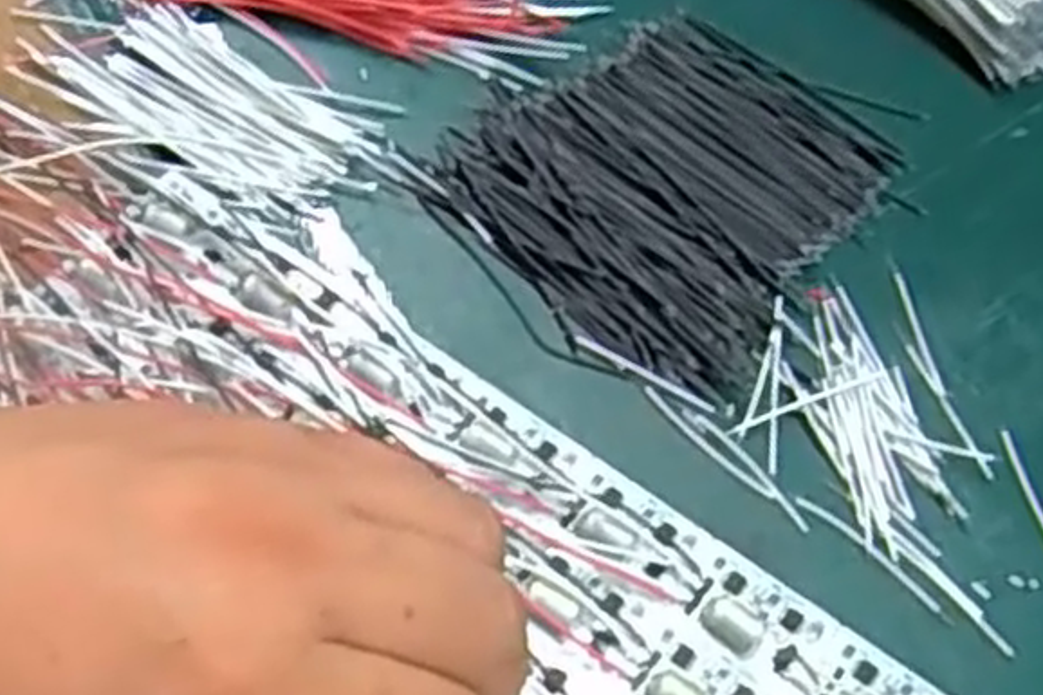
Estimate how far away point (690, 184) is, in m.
0.350
